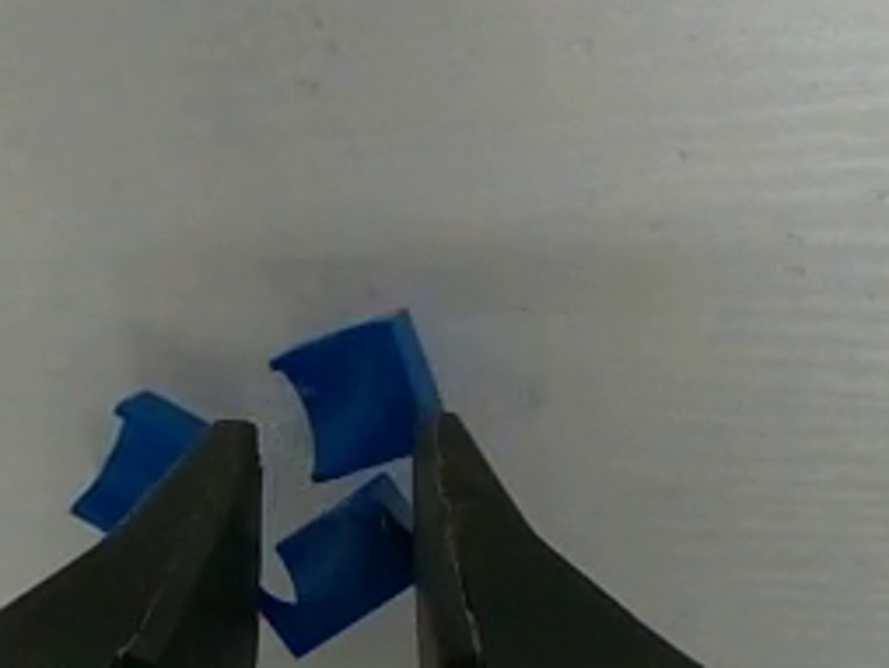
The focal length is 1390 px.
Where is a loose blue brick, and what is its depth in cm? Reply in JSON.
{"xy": [330, 561], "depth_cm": 16.5}
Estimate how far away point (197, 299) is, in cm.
17.2
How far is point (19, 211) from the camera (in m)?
0.175
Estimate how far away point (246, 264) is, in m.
0.170
